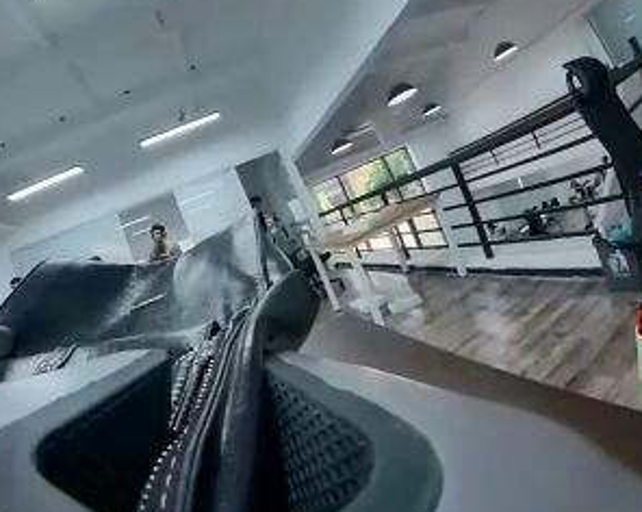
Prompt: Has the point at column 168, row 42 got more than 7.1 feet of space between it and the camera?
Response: Yes

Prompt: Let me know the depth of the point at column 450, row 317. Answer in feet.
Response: 8.0 feet

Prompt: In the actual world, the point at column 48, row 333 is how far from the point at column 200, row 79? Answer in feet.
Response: 17.6 feet

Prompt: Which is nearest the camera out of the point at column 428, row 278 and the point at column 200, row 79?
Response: The point at column 428, row 278

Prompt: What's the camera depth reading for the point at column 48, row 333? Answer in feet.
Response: 0.7 feet

